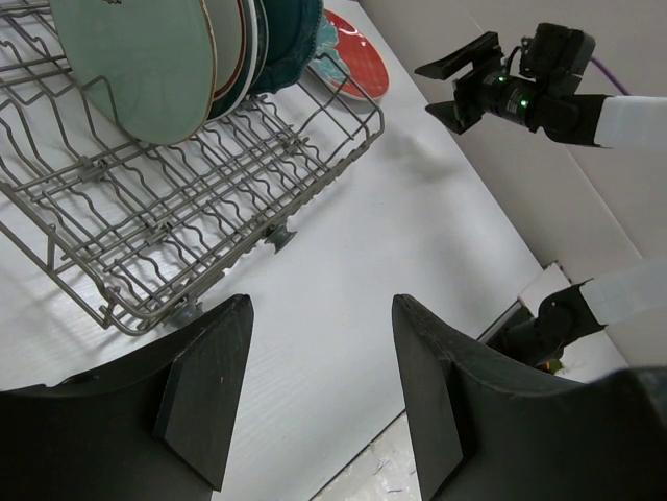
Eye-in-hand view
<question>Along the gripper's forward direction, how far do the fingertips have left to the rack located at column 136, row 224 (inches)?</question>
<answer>about 7.3 inches</answer>
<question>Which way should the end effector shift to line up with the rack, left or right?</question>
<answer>left</answer>
